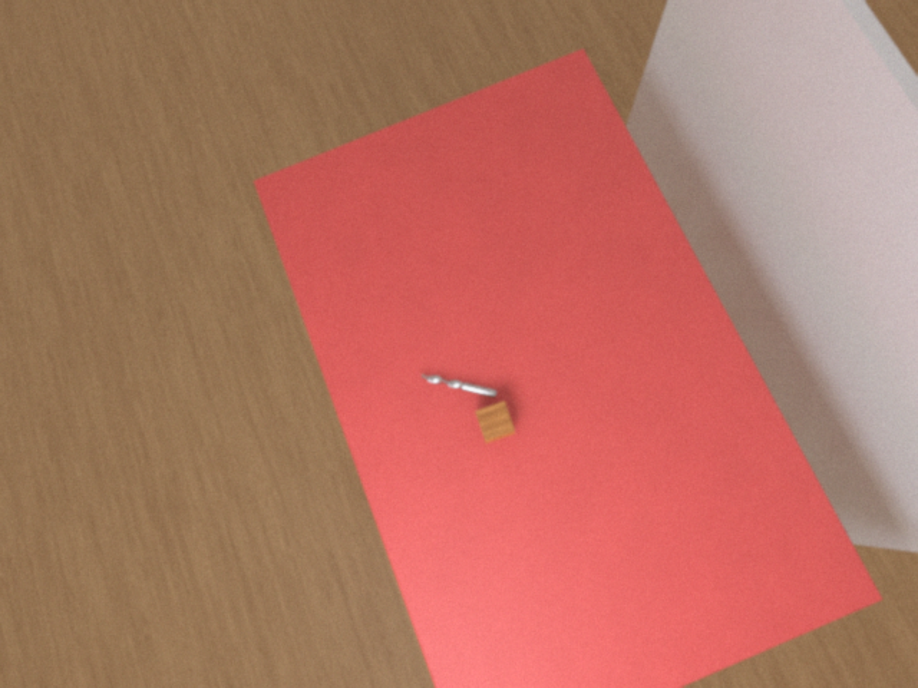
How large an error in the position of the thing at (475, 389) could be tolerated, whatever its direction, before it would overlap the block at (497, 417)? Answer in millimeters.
13
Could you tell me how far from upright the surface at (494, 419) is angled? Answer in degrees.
90
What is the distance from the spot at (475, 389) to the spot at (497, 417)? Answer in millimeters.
58
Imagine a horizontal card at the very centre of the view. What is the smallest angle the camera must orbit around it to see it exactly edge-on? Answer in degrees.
76
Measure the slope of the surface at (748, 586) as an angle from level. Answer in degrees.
0
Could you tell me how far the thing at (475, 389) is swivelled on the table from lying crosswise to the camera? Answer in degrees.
14
